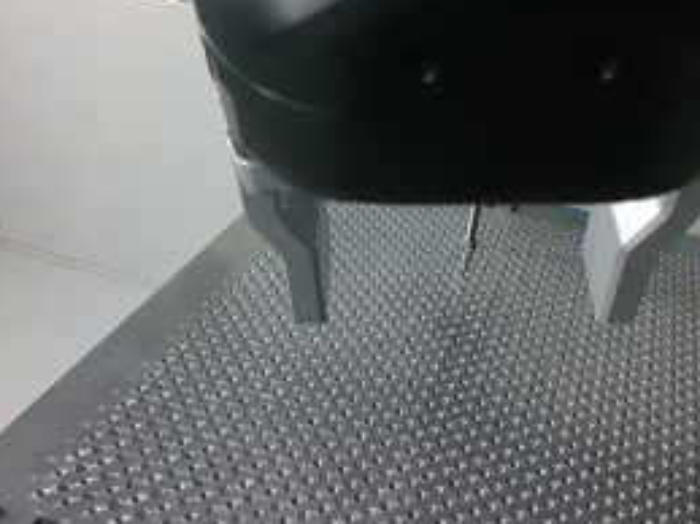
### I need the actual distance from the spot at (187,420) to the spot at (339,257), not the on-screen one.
I get 28.6 cm.

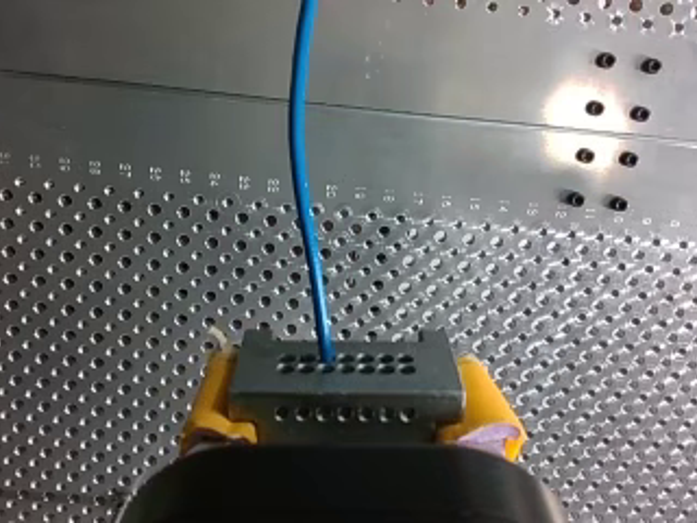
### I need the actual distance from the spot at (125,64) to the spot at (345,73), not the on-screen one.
I get 14.1 cm.

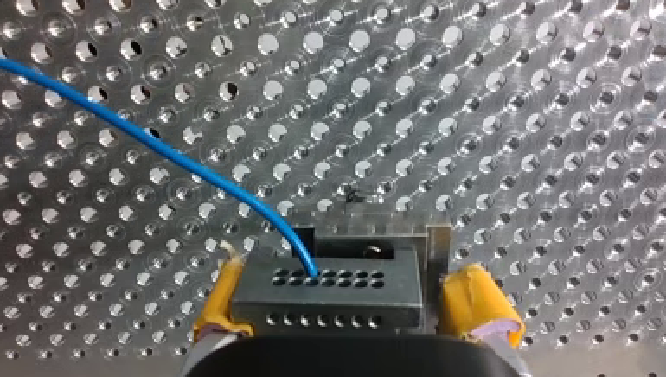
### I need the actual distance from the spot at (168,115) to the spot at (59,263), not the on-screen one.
I get 10.8 cm.

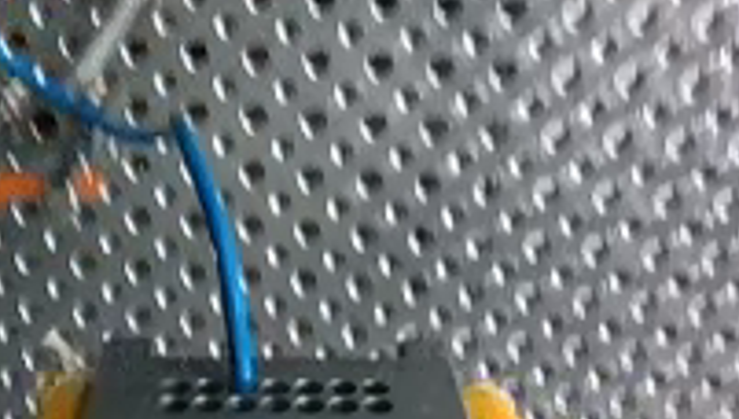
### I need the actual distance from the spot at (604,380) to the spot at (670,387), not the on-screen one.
I get 2.4 cm.

